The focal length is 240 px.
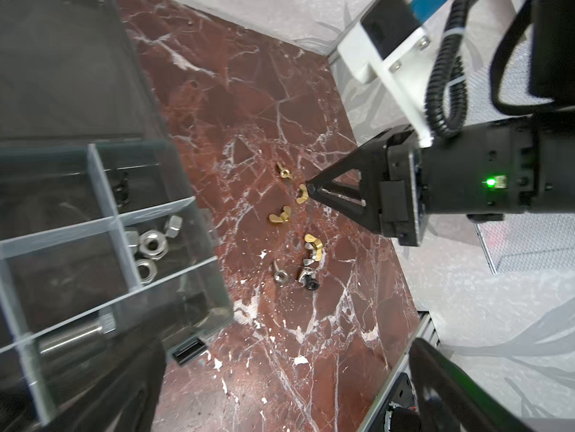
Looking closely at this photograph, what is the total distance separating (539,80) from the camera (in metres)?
0.12

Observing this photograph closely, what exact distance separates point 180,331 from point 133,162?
0.601 feet

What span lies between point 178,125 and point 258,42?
0.28 meters

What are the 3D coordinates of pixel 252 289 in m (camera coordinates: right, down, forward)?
(-0.049, 0.097, 0.341)

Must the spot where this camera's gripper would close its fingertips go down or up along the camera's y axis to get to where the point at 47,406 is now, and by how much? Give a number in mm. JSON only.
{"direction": "down", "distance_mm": 72}

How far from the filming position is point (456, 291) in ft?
2.01

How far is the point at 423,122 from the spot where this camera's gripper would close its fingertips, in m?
0.15

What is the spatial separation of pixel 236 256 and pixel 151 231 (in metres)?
0.12

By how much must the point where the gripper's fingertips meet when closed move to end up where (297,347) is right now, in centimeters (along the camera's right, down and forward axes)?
(1.6, 13.4, 27.1)

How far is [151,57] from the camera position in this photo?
33.0 cm

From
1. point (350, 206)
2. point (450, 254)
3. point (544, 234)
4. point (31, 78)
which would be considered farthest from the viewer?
point (450, 254)

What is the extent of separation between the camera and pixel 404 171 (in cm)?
14.7

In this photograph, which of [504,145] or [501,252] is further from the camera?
[501,252]

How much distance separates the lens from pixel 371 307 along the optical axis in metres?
0.51

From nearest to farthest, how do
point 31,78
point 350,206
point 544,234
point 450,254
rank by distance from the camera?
point 350,206 < point 31,78 < point 544,234 < point 450,254

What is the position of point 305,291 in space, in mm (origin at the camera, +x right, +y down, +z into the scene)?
(30, 117, 404)

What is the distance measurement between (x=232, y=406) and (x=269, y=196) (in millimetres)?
269

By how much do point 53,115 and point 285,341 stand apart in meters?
0.37

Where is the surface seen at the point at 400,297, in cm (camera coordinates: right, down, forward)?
(28.2, 18.8, 60.0)

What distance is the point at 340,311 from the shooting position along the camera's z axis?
44.6 cm

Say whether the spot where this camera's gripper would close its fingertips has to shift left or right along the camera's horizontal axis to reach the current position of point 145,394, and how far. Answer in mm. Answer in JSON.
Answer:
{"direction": "left", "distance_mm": 47}

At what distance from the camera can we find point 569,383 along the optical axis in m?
0.50

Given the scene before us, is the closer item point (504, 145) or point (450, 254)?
point (504, 145)

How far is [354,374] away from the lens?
0.43 m

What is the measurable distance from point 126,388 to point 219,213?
0.28m

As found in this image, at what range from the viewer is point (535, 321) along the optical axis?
1.701 feet

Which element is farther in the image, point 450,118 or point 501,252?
point 501,252
